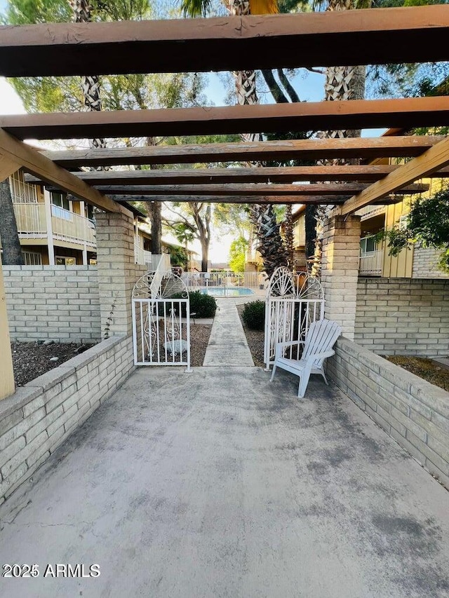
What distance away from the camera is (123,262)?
4059mm

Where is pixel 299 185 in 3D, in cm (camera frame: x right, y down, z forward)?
(99, -151, 350)

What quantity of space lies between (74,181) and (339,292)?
3.88m

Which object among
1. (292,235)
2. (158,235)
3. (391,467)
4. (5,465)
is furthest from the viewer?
(158,235)

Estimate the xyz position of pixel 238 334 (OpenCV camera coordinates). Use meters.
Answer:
(0.37, 0.91, 6.79)

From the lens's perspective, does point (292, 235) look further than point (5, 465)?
Yes

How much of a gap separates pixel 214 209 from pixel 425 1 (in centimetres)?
1831

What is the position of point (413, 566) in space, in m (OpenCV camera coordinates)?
(1.07, 1.51, 1.49)

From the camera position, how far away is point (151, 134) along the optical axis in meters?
2.17

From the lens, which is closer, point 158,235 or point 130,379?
point 130,379

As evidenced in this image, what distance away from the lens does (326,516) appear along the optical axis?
1.80 m

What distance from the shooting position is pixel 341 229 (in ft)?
13.4

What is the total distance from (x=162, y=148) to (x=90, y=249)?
431 inches

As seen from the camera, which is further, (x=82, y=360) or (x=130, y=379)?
(x=130, y=379)

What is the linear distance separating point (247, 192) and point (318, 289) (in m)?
2.13

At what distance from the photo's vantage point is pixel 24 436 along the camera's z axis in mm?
2053

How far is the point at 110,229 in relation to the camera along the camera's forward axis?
4.00 meters

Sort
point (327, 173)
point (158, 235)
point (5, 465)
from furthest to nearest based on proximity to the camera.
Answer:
1. point (158, 235)
2. point (327, 173)
3. point (5, 465)

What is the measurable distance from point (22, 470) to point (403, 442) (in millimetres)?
3280

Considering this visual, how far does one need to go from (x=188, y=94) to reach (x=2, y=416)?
433 inches

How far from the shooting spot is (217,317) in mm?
9062

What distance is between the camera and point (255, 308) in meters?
7.66

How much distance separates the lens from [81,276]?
4.77m
